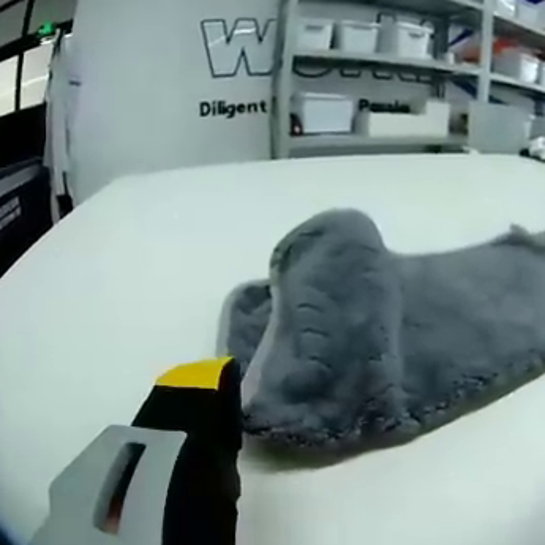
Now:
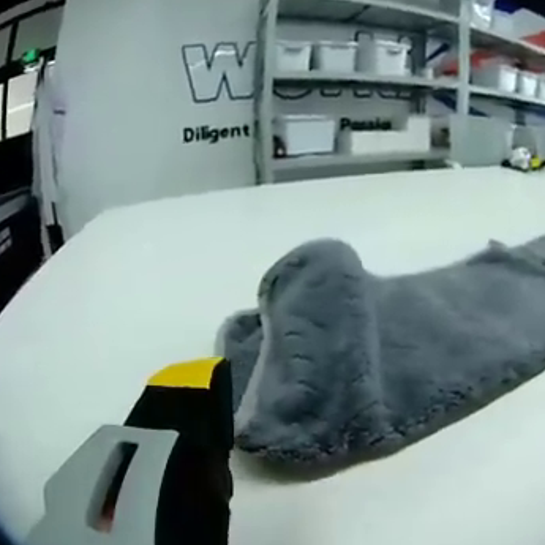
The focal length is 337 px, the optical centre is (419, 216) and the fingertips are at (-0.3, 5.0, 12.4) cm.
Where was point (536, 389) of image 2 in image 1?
out of view
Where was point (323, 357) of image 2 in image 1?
[338, 332]
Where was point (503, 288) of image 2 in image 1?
[527, 273]
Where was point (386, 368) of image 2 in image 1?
[405, 348]
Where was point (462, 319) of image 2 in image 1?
[485, 303]
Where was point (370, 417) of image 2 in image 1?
[386, 401]
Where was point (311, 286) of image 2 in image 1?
[328, 257]
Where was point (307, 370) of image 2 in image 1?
[320, 346]
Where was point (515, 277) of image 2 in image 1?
[539, 263]
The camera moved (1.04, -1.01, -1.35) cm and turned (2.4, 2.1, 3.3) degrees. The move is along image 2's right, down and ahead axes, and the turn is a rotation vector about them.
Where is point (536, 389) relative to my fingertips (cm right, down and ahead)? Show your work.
Same point in image 1: out of view, so can't triangulate
Depth: about 19.2 cm
Right of the camera: about 7.8 cm
Down from the camera: about 11.5 cm
Offset = (right, down, depth) - fingertips = (7.8, 11.5, 19.2) - (-0.3, 5.0, 12.4) = (8.1, 6.5, 6.8) cm
Between the fingers? no
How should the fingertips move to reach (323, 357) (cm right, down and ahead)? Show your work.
Same point in image 1: (338, 332)
Lens distortion: too large to triangulate
Depth: about 18.5 cm
Right of the camera: about -5.8 cm
Down from the camera: about 8.6 cm
Offset = (right, down, depth) - fingertips = (-5.8, 8.6, 18.5) - (-0.3, 5.0, 12.4) = (-5.5, 3.6, 6.1) cm
Between the fingers? no
